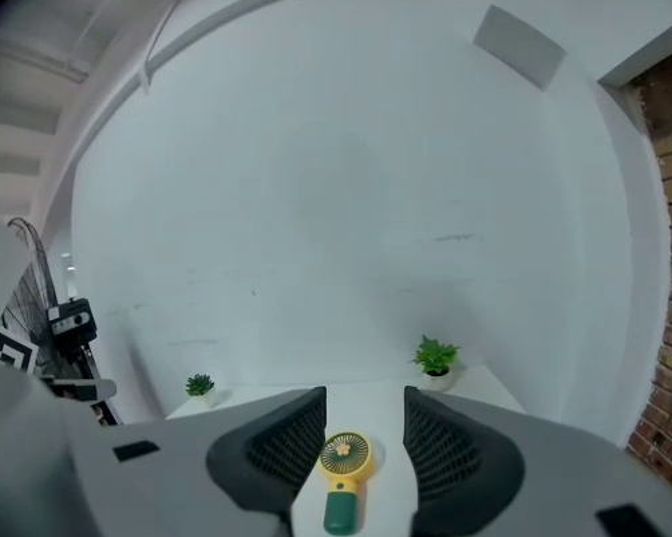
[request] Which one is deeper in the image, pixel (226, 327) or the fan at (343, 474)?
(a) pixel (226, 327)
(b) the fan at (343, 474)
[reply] (a) pixel (226, 327)
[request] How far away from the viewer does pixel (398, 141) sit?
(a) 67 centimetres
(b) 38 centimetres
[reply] (b) 38 centimetres
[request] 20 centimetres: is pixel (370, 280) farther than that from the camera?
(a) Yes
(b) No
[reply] (a) Yes
